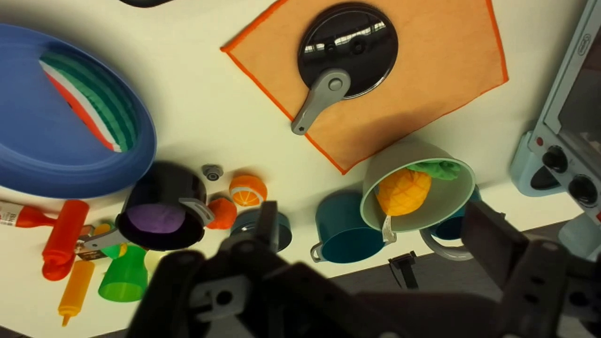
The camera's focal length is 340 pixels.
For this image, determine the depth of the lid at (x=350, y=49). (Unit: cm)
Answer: 40.4 cm
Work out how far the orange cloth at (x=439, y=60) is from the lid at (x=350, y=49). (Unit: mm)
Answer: 125 mm
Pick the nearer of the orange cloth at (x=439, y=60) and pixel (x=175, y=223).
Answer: The orange cloth at (x=439, y=60)
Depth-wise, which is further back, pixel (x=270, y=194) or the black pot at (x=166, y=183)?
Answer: Pixel (x=270, y=194)
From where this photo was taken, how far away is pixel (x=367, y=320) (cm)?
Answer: 7.5 cm
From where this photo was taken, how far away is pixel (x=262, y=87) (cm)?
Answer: 43.7 cm
